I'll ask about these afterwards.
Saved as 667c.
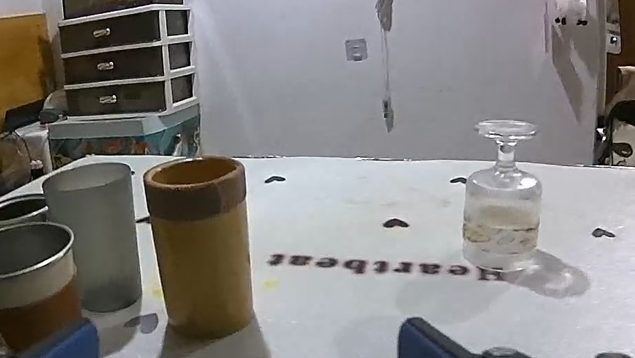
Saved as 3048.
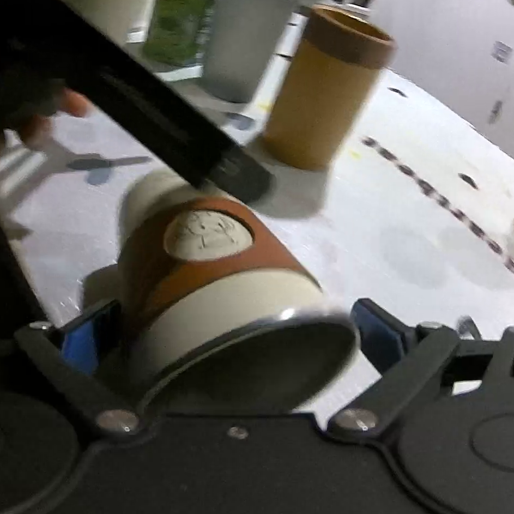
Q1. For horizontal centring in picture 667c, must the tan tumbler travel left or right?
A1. right

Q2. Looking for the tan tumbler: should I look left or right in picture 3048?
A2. right

